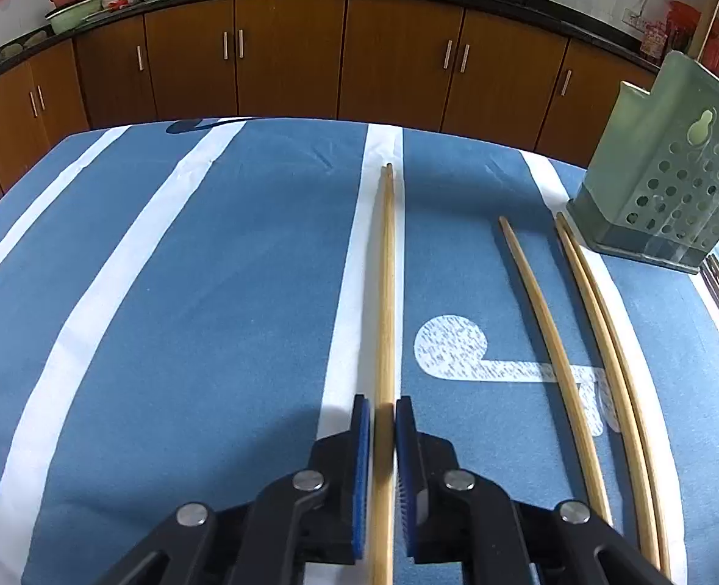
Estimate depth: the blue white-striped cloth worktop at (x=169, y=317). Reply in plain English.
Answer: It's 15.2 centimetres away.
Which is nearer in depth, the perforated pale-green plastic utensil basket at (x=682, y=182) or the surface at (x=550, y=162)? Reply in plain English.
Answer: The closer one is the perforated pale-green plastic utensil basket at (x=682, y=182).
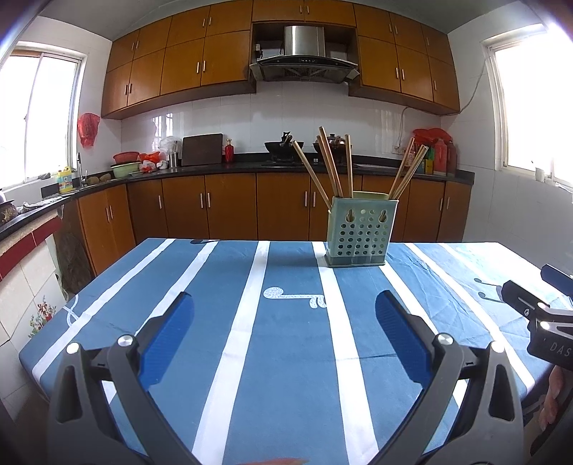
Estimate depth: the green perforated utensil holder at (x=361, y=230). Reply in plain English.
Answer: It's 41.3 centimetres away.
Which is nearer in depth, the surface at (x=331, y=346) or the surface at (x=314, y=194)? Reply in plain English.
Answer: The closer one is the surface at (x=331, y=346).
